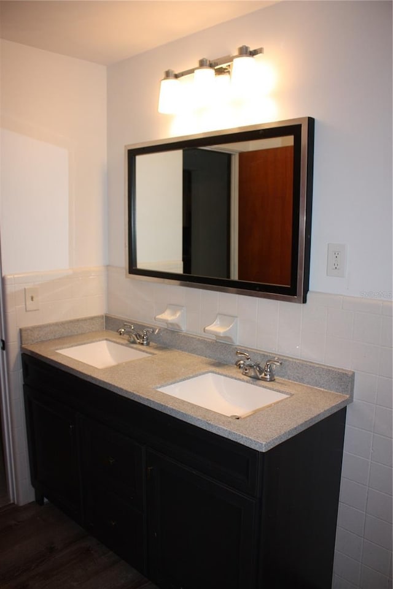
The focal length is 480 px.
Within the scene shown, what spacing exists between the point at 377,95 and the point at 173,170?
99 cm

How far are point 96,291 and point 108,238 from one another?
0.31 meters

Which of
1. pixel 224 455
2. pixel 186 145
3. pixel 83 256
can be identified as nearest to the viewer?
pixel 224 455

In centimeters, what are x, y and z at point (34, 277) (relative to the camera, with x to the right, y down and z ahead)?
(-81, -8, 243)

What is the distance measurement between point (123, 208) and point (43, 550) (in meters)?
1.70

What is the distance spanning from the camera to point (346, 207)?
1700 millimetres

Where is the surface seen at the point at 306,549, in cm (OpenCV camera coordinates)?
(38, 89, 168)

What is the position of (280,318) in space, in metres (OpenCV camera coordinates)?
(0.34, 0.10, 1.94)

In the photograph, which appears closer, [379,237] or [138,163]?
[379,237]

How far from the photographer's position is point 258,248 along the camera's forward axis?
76.7 inches

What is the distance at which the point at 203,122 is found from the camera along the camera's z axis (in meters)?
2.13

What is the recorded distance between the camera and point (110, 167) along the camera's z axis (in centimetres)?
265

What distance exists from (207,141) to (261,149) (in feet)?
0.98

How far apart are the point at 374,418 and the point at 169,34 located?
1.80 metres

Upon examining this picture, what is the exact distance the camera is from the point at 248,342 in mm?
2066

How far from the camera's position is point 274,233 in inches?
74.2

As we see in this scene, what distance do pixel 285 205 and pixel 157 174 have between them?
2.57ft

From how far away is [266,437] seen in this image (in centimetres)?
142

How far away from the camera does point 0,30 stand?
6.86ft

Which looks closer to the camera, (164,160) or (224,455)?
(224,455)

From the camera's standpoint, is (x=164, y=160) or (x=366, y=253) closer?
(x=366, y=253)

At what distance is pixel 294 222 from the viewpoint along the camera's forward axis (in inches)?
70.9

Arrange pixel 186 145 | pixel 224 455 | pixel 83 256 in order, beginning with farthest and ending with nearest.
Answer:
pixel 83 256 → pixel 186 145 → pixel 224 455
